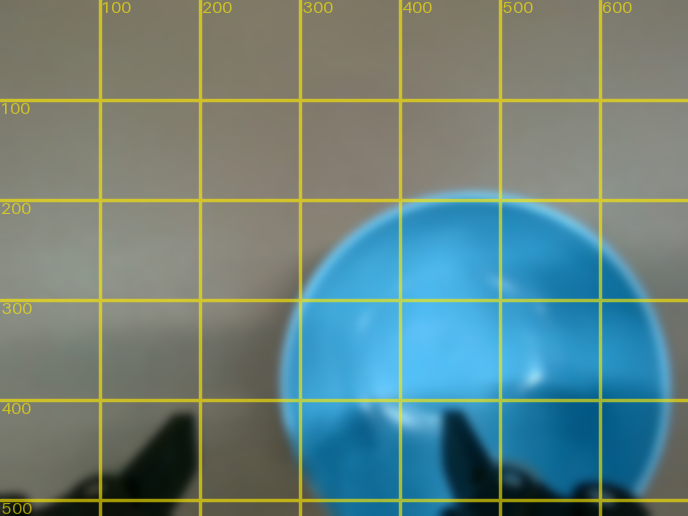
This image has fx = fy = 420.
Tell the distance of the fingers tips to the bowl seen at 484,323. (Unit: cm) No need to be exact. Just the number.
8
